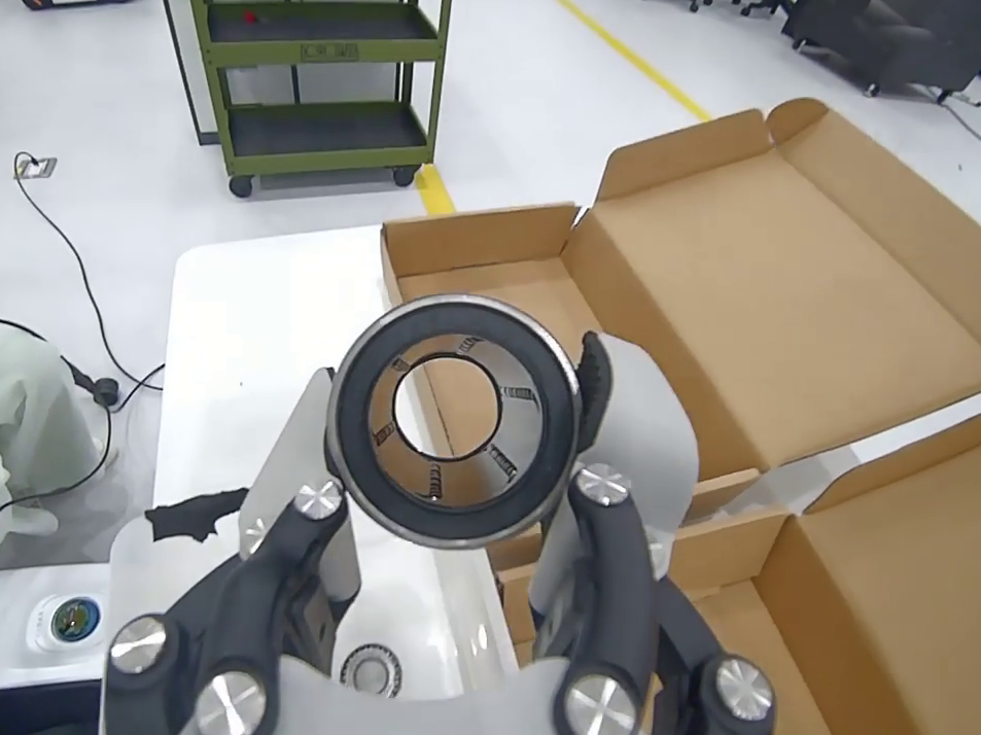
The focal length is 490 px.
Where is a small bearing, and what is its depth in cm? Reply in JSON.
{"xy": [370, 672], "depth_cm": 30.2}
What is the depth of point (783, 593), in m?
0.318
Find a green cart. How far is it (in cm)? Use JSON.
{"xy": [315, 26], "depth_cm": 128.9}
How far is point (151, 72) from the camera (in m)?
1.963
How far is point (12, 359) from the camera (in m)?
0.606
